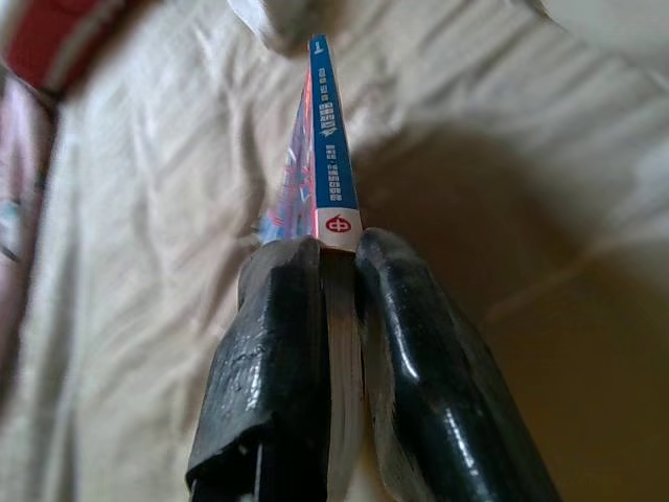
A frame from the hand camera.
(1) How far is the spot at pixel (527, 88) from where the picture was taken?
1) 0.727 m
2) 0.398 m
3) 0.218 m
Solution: 3
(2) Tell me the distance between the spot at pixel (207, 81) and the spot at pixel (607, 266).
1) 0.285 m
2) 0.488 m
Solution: 2
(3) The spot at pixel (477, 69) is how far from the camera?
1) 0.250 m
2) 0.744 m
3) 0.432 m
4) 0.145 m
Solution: 1
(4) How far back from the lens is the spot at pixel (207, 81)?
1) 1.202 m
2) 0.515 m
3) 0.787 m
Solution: 2
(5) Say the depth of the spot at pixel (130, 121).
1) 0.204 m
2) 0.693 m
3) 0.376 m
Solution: 2
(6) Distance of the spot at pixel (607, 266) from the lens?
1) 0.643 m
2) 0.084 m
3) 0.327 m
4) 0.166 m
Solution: 4
